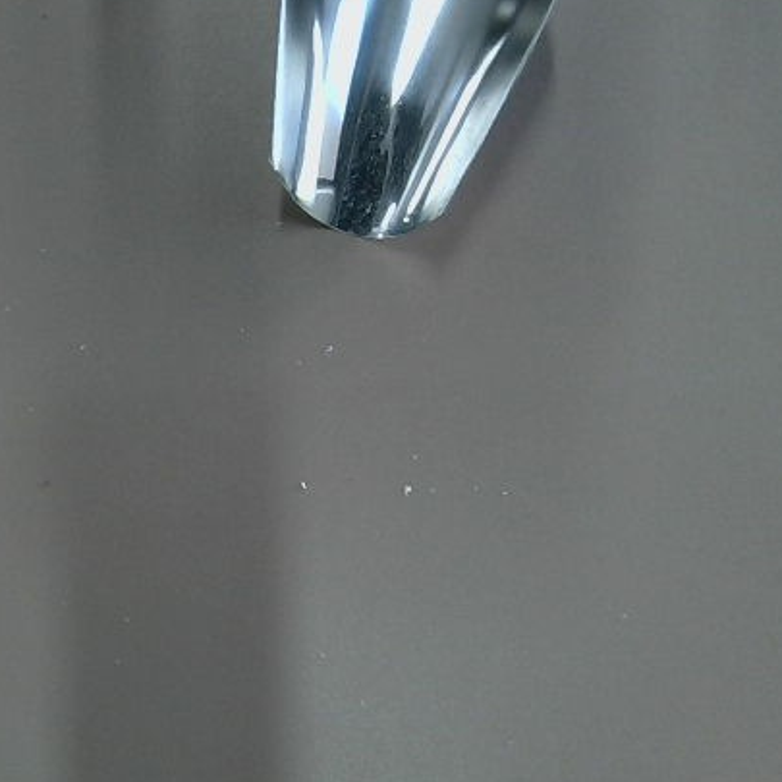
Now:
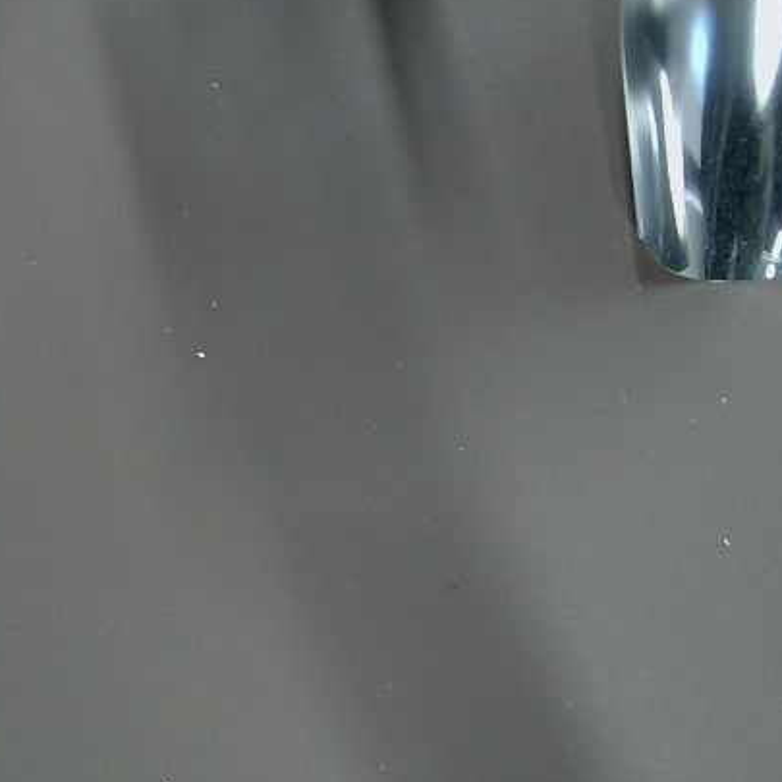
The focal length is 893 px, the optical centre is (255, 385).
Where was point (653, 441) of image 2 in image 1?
[260, 375]
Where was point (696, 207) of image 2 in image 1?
[332, 155]
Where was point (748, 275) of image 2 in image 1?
[373, 231]
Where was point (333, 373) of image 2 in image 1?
out of view
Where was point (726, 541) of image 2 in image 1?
[304, 484]
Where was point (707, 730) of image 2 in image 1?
[250, 663]
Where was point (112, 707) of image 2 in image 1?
out of view
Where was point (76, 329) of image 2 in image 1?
out of view
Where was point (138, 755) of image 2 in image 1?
out of view
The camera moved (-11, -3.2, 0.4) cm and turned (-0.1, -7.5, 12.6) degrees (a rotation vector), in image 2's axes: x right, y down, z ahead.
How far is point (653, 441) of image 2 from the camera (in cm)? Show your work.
In image 1: (260, 375)
Lens distortion: small
Without the rotation = (260, 375) rotated by (0.1, 7.5, -12.6) degrees = (374, 360)
Shift in x = 374 - 653 = -279 px
Pixels from centre = 374 - 255 = 119 px
Depth = (focal length * move right - pixels from centre * move ahead) / shift = (893 * (-11) - 119 * 0.4) / (-279) = (-9823 - 47.6) / (-279) = -9870.6 / (-279) = 35.4 cm
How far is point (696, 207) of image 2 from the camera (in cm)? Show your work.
In image 1: (332, 155)
Lens distortion: small
Without the rotation = (332, 155) rotated by (0.1, 7.5, -12.6) degrees = (397, 125)
Shift in x = 397 - 696 = -299 px
Pixels from centre = 397 - 255 = 142 px
Depth = (focal length * move right - pixels from centre * move ahead) / shift = (893 * (-11) - 142 * 0.4) / (-299) = (-9823 - 56.8) / (-299) = -9879.8 / (-299) = 33.0 cm
